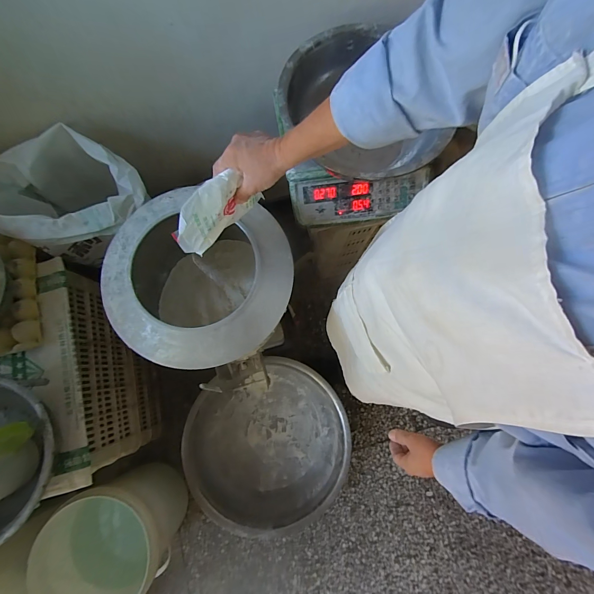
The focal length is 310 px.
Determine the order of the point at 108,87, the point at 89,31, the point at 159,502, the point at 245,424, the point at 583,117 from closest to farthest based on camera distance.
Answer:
the point at 583,117
the point at 89,31
the point at 108,87
the point at 159,502
the point at 245,424

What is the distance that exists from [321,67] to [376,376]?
634 mm

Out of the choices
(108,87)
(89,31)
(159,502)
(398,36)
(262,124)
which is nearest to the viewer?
(398,36)

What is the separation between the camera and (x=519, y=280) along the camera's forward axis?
0.179m

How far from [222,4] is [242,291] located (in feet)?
1.948

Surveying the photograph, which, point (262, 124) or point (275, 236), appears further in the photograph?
point (262, 124)

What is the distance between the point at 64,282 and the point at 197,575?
3.516 feet

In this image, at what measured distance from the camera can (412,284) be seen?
276 mm

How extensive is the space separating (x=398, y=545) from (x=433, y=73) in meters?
1.412

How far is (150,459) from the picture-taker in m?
1.153

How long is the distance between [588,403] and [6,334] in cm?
91.5

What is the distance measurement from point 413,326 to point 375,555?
1232 mm

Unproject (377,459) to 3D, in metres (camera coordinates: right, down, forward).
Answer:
(0.307, 0.620, 1.191)

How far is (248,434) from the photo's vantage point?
1193 millimetres

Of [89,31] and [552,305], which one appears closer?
[552,305]

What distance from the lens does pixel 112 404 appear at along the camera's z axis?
0.833 meters

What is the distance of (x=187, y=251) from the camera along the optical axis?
497 millimetres

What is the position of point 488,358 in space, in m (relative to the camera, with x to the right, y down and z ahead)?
(0.130, 0.042, 0.212)

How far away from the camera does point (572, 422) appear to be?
0.552 ft

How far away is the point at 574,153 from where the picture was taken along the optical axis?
15.4 centimetres

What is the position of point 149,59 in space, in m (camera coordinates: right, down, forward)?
(-0.310, -0.501, 0.656)

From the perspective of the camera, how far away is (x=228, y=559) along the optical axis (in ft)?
3.560

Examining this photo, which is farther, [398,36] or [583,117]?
[398,36]
